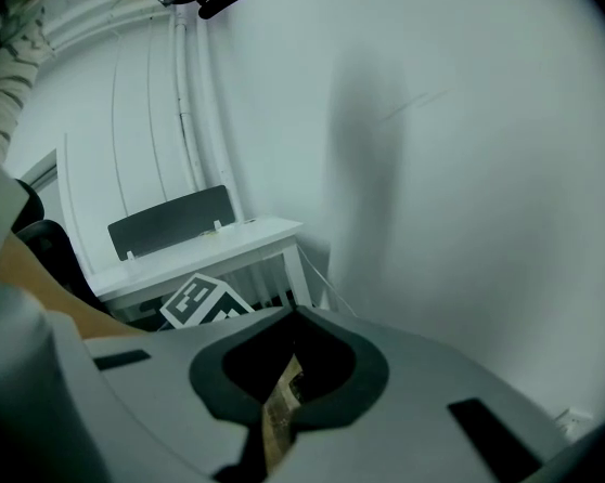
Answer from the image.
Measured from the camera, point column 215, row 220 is 904mm away.
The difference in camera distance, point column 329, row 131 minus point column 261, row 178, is -676mm.
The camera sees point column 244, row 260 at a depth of 470mm.
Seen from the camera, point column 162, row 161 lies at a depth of 792mm.
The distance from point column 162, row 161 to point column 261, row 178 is 687mm.
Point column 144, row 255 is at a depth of 762mm.
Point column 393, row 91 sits 226mm from the camera.
